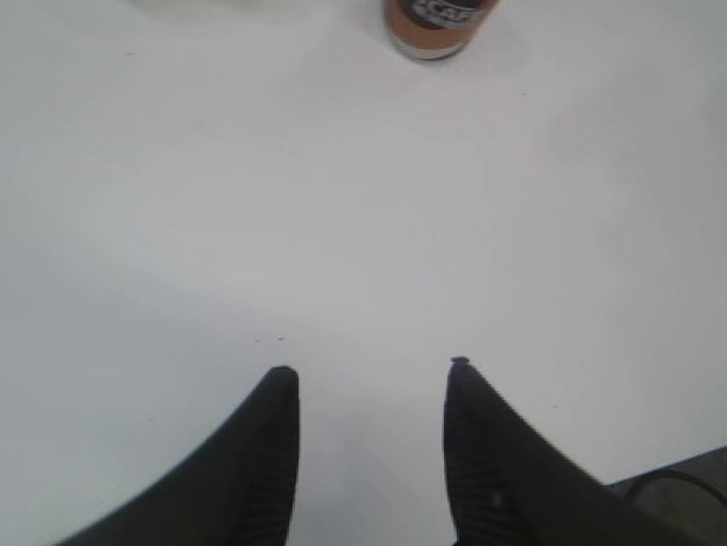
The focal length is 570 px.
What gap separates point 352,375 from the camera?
0.327 meters

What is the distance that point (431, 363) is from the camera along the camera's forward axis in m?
0.335

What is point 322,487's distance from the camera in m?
0.319

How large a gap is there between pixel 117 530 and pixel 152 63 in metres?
0.305

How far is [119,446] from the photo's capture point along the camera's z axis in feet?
0.993

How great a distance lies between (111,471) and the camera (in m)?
0.301

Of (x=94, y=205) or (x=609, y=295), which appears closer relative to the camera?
(x=94, y=205)

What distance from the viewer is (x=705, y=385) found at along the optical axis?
0.367 metres

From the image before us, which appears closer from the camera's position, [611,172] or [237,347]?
[237,347]

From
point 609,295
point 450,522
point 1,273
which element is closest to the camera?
point 1,273

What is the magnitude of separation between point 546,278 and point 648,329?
7.4 centimetres

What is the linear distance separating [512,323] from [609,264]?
7.6cm

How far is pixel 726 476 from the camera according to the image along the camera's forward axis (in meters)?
1.136

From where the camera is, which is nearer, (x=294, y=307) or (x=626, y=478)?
(x=294, y=307)

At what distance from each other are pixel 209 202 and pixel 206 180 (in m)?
0.013

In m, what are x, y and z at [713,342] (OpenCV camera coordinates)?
(0.223, 0.044, 0.370)

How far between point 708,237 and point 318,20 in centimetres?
28.4

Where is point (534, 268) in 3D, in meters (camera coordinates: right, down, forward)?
(0.104, -0.003, 0.351)

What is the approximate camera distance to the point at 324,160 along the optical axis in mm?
333

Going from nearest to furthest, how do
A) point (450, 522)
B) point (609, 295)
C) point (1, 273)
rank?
point (1, 273) → point (450, 522) → point (609, 295)

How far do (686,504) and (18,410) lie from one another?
121.8cm

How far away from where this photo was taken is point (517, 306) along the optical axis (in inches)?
13.69

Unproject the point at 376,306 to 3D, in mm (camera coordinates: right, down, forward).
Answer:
(8, 19, 332)
